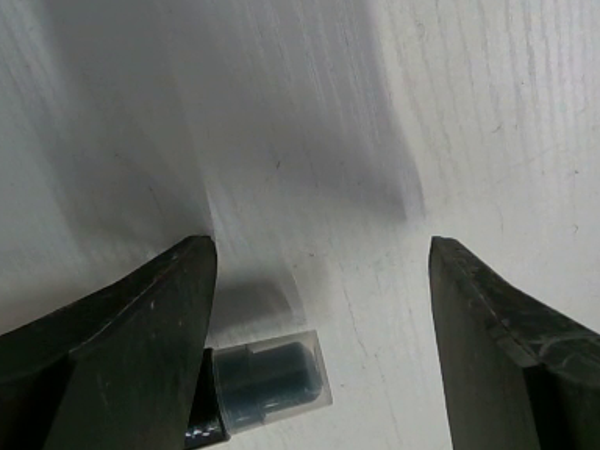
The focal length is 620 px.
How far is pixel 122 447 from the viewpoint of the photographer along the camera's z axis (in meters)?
0.095

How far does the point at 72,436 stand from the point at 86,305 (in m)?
0.028

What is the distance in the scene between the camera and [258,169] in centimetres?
14.3

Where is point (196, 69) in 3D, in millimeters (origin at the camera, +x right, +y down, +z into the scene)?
(-22, -33, 128)

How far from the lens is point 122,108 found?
13.1 centimetres

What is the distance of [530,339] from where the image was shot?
8.2 cm

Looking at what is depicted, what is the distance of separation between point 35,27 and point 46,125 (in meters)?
0.021

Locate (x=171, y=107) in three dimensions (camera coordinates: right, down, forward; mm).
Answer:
(-27, -25, 132)

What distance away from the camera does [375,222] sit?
0.155 m

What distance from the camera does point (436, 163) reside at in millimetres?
148

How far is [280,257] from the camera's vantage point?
6.19 inches

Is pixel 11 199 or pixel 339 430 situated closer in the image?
pixel 11 199

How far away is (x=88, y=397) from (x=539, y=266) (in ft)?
0.430

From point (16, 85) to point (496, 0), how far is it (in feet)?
0.334

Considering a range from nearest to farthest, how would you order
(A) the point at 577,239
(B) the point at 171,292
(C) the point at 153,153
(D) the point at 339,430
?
(B) the point at 171,292 < (C) the point at 153,153 < (A) the point at 577,239 < (D) the point at 339,430

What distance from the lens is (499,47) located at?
0.134m

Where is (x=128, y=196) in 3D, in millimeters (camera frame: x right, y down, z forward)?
(-39, -7, 142)

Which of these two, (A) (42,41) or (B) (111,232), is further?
(B) (111,232)

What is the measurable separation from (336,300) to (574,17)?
9.2cm

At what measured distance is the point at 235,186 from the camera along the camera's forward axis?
14.4 centimetres

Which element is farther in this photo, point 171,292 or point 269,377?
point 269,377

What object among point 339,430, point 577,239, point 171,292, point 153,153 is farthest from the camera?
point 339,430

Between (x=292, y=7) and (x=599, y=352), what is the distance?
8.6 cm
